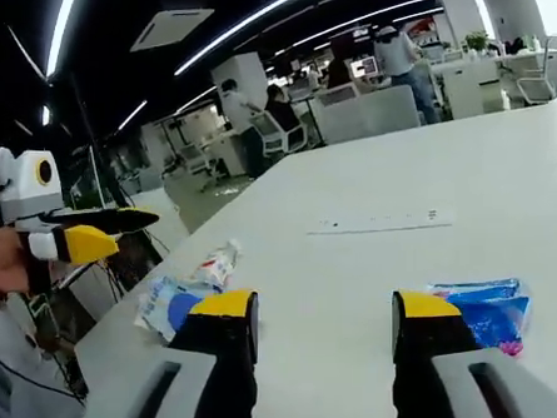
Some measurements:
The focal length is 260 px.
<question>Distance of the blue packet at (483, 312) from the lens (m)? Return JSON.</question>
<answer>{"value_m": 0.20}</answer>
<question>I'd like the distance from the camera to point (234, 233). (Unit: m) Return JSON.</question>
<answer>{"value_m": 0.73}</answer>
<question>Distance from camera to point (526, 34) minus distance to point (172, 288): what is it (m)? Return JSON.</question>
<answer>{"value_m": 1.73}</answer>
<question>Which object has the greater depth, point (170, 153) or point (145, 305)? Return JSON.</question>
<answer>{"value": "point (170, 153)"}</answer>
